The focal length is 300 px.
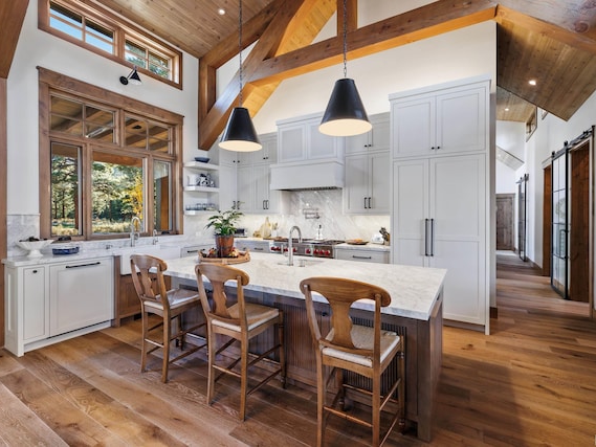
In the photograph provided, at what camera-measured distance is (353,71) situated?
4924 mm

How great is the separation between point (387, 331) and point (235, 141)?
6.69 ft

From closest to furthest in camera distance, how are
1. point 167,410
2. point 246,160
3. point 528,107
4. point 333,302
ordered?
point 333,302 → point 167,410 → point 246,160 → point 528,107

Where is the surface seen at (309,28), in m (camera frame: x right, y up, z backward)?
(0.20, 3.35, -5.14)

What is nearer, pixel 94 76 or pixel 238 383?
pixel 238 383

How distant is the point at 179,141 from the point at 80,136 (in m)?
1.43

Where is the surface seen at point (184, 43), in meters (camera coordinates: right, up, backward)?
(-1.86, 2.96, -4.96)

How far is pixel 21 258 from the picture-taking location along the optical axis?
3135mm

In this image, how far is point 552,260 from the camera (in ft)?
17.8

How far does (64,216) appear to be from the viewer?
3.77 m

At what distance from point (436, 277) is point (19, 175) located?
424 cm

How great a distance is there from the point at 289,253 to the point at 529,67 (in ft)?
16.0

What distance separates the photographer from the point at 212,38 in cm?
499

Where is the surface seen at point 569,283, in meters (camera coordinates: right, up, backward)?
(4.23, -0.93, -4.58)

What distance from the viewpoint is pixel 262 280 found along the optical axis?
6.94ft

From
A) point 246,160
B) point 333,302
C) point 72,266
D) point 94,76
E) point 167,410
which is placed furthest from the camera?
point 246,160

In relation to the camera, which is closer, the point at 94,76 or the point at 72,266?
the point at 72,266

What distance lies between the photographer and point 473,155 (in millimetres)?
3292

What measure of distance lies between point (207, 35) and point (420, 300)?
5.25 meters

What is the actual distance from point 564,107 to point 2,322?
787 centimetres

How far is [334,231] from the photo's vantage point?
5024 mm

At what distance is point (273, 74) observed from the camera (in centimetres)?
447

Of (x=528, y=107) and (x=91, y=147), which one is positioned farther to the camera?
(x=528, y=107)
